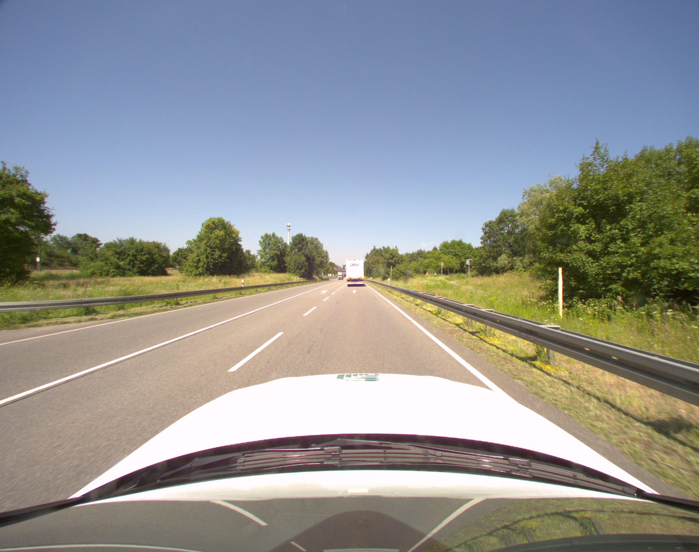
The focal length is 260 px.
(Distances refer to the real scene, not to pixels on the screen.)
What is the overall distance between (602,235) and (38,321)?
18.7 meters

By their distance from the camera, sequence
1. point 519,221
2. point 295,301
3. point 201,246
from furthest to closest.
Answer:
point 201,246, point 519,221, point 295,301

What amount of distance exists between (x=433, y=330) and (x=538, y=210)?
8.14 metres

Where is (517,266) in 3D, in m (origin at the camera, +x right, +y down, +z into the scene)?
(23.11, -1.14, 36.96)

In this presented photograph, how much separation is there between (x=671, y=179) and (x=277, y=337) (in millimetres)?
12606

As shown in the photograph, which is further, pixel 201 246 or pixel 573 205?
pixel 201 246

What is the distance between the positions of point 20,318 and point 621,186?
1960 centimetres

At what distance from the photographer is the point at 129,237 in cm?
6273

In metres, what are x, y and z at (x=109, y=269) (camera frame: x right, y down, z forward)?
(-50.41, -0.93, 53.95)

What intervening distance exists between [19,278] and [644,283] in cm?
3477

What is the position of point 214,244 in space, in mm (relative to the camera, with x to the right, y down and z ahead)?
(-22464, -4668, 41964)

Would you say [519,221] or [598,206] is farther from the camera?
[519,221]

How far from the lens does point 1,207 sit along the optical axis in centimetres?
1780

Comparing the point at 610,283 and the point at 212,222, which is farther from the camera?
the point at 212,222

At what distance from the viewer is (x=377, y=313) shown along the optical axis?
10.4 m

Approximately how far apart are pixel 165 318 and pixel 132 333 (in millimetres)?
3039

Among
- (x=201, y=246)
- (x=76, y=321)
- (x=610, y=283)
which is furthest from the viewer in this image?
(x=201, y=246)

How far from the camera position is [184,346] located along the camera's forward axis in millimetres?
5733

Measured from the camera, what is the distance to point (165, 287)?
1960 cm

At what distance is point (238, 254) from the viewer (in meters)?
51.2

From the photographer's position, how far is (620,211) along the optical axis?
28.0ft

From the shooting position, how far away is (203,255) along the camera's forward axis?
40988mm

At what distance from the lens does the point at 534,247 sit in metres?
11.0
